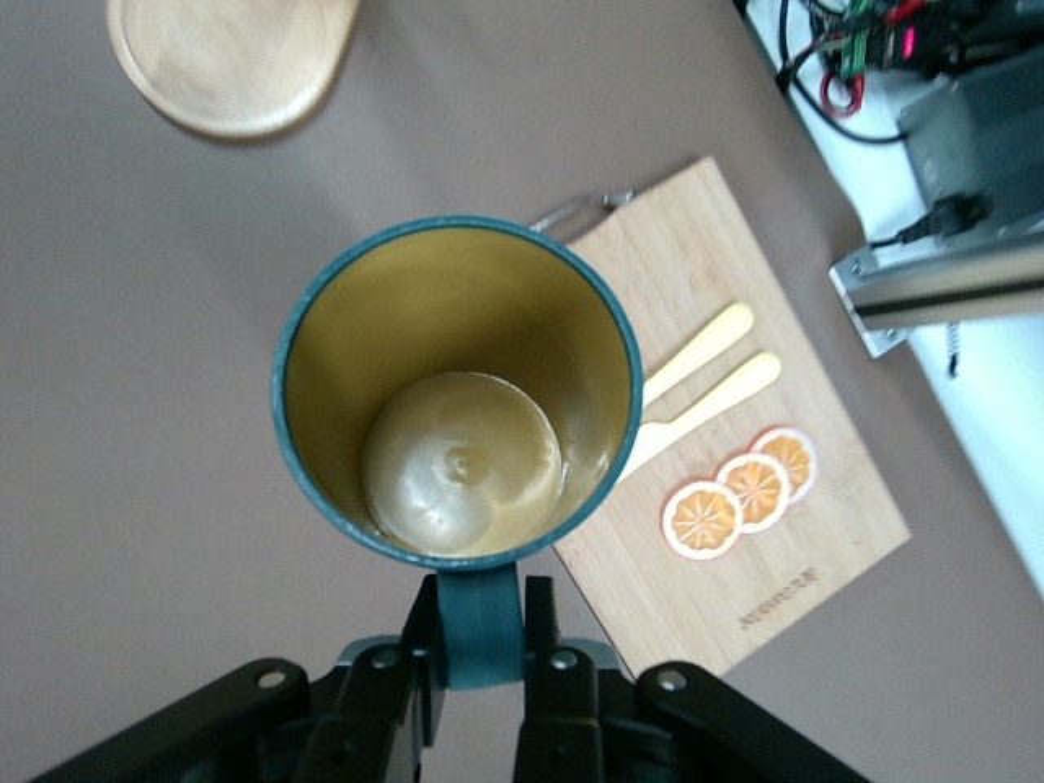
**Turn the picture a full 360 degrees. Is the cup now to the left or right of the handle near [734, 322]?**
Left

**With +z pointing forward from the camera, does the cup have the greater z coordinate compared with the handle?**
No

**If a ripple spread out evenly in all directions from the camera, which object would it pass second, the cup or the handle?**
The handle

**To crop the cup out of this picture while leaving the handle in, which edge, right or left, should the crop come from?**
Left

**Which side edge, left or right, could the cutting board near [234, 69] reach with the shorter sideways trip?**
Left

